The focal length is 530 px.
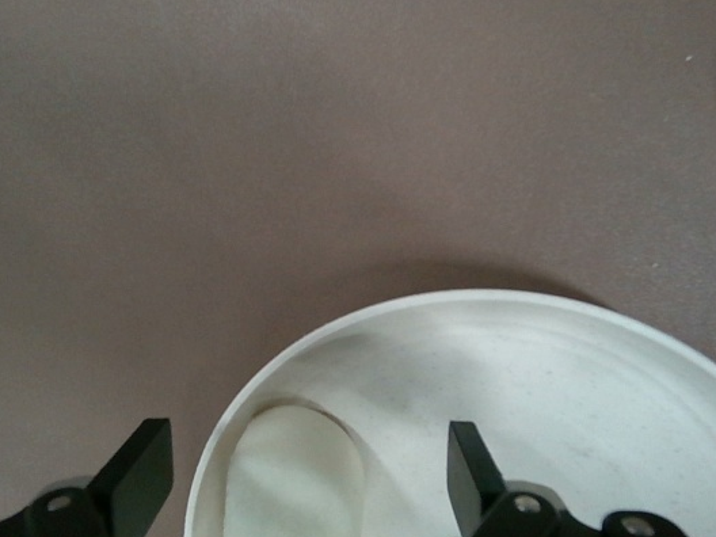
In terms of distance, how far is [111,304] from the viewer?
0.197 m

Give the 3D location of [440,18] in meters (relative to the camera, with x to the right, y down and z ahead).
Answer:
(0.025, -0.077, 0.161)

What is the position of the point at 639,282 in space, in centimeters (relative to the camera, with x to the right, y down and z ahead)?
(8.6, 0.4, 16.3)

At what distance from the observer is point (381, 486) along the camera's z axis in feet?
0.596

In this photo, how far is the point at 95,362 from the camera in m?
0.202

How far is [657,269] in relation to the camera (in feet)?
0.530

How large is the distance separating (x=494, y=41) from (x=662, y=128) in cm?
5.6

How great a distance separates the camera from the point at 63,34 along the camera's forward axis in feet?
0.604

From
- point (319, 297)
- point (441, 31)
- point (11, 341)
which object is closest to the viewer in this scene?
point (441, 31)

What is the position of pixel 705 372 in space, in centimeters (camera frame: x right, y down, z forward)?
(9.7, 2.9, 14.9)

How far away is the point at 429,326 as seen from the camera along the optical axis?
0.168 meters

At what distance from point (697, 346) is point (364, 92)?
0.130 m

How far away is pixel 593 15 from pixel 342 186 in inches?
3.56

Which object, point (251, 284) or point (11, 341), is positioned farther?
point (11, 341)

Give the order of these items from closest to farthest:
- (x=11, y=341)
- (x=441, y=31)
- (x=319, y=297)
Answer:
(x=441, y=31) → (x=319, y=297) → (x=11, y=341)

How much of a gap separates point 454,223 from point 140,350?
0.413 feet

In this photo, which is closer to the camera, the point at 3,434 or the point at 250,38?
the point at 250,38

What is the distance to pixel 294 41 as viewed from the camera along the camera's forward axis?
170mm

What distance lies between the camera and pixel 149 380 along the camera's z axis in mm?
199

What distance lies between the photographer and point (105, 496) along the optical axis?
115mm

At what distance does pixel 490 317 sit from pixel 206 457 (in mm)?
101

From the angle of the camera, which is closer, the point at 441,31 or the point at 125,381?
the point at 441,31

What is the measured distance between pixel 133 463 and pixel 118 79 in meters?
0.132
